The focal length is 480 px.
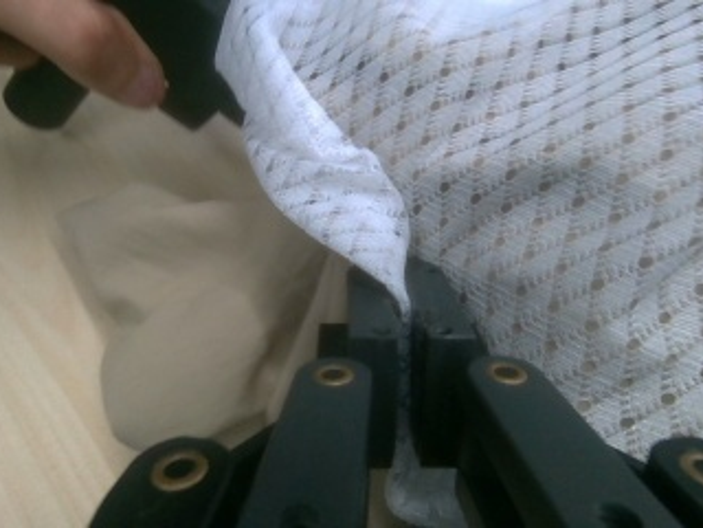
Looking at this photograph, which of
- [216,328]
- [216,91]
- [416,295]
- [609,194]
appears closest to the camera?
[416,295]

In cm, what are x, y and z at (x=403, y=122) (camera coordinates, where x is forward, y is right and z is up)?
(11.3, 1.2, 3.4)

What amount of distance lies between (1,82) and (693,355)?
0.277m

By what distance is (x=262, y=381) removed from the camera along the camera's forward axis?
0.176m

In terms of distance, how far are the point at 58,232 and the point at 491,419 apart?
0.191 metres

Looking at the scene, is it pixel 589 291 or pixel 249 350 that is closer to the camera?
pixel 589 291

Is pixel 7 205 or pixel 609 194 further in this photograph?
pixel 7 205

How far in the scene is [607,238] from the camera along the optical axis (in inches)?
4.41

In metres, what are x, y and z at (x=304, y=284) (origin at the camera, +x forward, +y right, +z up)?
(0.183, -0.018, -0.008)

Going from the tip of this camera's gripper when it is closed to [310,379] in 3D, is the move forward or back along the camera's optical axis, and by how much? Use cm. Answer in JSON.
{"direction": "back", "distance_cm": 4.4}

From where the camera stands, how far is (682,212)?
0.336 ft

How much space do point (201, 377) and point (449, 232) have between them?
110 millimetres

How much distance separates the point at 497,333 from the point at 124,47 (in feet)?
0.392

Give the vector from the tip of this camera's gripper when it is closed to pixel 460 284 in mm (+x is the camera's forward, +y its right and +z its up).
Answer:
(-6, 16, 2)

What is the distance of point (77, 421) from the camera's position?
164 millimetres

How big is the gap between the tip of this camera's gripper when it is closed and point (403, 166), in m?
0.029

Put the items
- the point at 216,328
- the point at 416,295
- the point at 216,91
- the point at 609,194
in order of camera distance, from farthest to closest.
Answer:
the point at 216,328
the point at 216,91
the point at 609,194
the point at 416,295

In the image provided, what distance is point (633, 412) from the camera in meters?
0.092

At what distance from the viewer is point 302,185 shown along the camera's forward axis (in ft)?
0.317

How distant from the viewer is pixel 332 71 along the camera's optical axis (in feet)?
0.371

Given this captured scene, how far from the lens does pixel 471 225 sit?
0.102m

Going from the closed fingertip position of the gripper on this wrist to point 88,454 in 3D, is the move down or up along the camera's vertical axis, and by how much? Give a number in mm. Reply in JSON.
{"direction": "down", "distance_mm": 58}

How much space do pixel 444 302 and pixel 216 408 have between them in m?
0.113

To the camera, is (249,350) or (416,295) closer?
(416,295)

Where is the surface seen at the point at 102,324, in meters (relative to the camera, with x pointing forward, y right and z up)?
(0.179, -0.094, -0.023)

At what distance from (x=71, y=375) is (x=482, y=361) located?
0.157 meters

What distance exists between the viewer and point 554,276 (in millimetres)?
96
